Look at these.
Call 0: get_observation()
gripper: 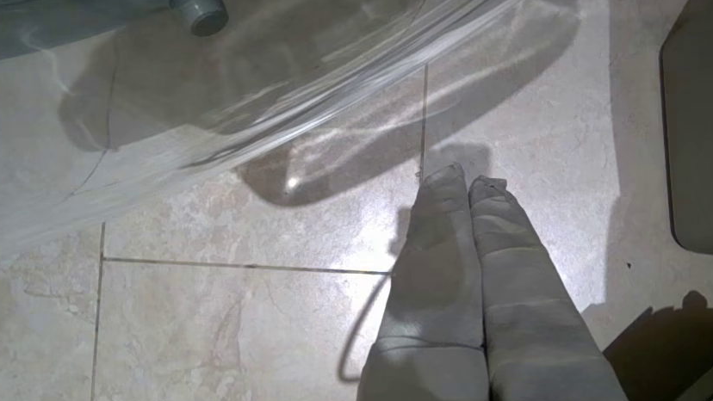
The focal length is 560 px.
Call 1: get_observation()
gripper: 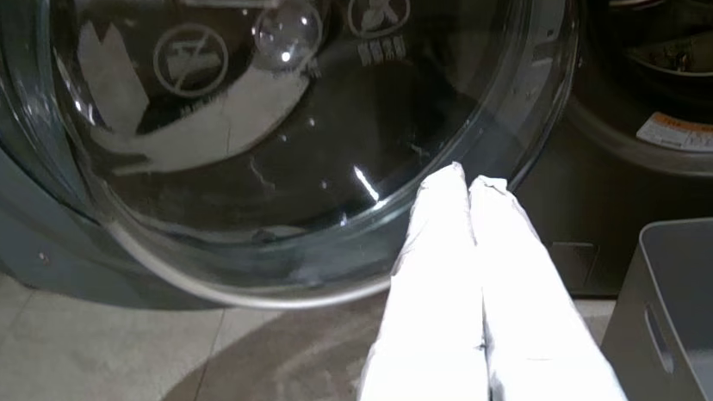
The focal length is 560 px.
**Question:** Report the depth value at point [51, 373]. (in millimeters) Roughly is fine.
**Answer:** Depth: 919mm.

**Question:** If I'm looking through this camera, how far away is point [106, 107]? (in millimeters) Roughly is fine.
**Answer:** It's 385mm away.

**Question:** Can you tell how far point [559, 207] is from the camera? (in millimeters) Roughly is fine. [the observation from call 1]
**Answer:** Approximately 766mm.

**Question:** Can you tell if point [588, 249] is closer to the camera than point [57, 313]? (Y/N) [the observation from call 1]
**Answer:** Y

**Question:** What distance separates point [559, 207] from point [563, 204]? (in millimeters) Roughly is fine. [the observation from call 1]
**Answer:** About 7mm.

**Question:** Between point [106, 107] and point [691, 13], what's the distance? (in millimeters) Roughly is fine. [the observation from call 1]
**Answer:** approx 738mm

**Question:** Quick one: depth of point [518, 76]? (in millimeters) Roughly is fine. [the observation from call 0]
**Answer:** Its depth is about 608mm.

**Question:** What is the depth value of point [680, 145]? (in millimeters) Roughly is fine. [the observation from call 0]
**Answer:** Roughly 543mm from the viewpoint.

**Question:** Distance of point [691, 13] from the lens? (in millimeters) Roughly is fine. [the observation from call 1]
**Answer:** Close to 733mm.

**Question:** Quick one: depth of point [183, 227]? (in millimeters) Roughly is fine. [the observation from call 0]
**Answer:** Somewhere near 639mm.

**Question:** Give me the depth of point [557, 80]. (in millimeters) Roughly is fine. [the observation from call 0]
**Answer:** Roughly 604mm from the viewpoint.

